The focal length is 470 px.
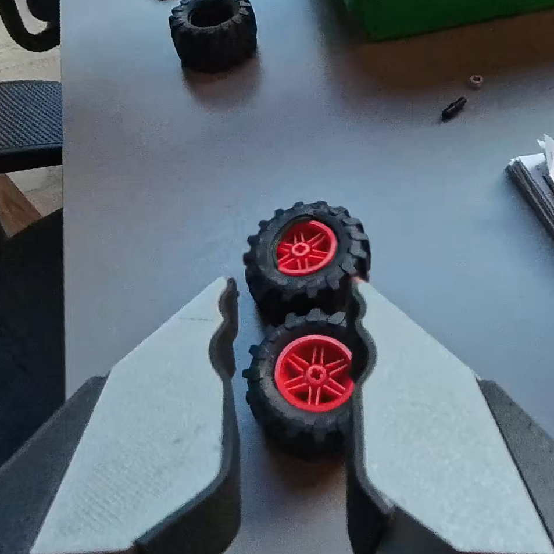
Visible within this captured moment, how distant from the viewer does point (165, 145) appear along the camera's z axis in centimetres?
29.2

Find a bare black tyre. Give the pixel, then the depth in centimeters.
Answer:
(213, 29), 30.9 centimeters

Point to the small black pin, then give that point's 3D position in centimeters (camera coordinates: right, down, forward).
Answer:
(453,108), at (10.0, -9.2, 27.4)

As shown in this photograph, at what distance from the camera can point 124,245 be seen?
0.251 metres

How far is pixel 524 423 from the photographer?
0.262 ft

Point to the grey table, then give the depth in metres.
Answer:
[430,228], 0.233 metres

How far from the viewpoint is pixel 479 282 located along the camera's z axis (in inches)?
8.32

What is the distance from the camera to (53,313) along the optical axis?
37.5 cm

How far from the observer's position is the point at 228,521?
0.231ft

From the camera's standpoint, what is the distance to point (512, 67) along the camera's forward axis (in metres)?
0.296

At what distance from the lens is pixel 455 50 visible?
0.312 m
